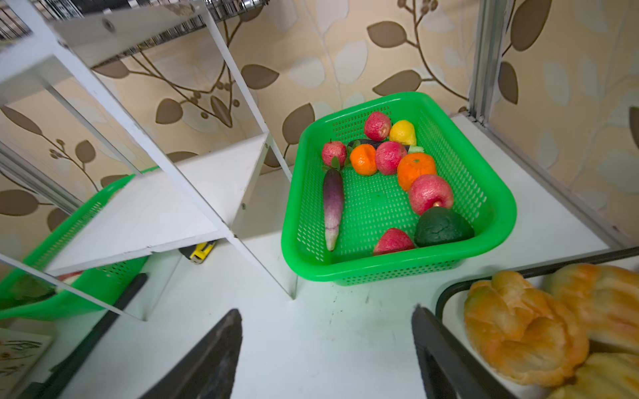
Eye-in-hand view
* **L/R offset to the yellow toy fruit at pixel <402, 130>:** 16 cm right
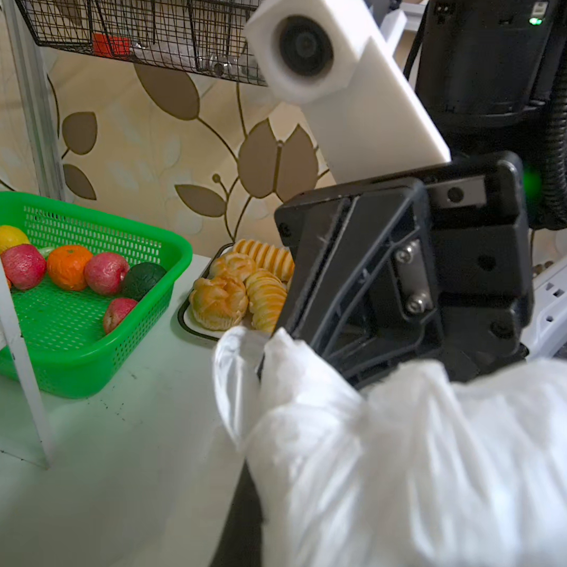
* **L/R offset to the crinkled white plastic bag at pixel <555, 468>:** 4 cm right
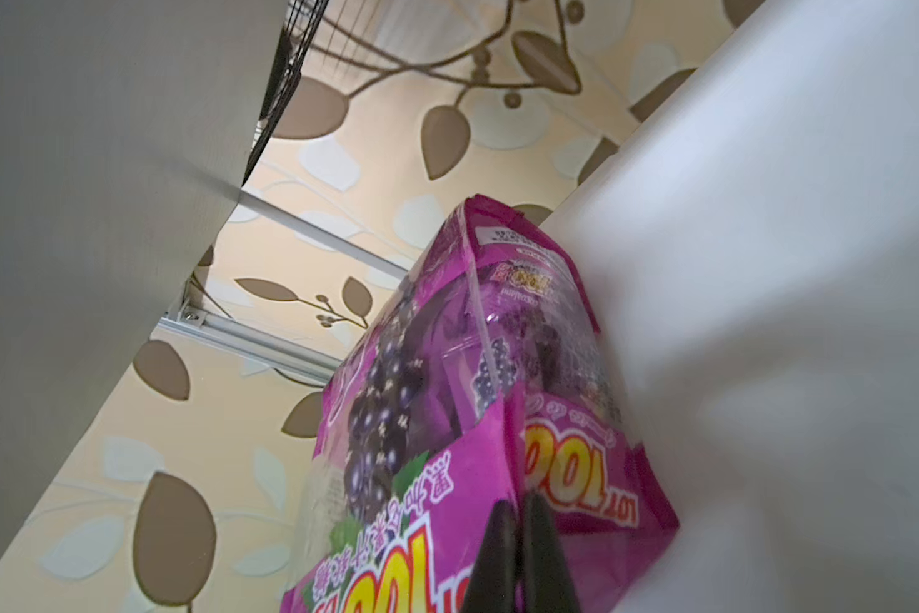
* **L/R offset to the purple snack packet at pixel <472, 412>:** 1 cm left
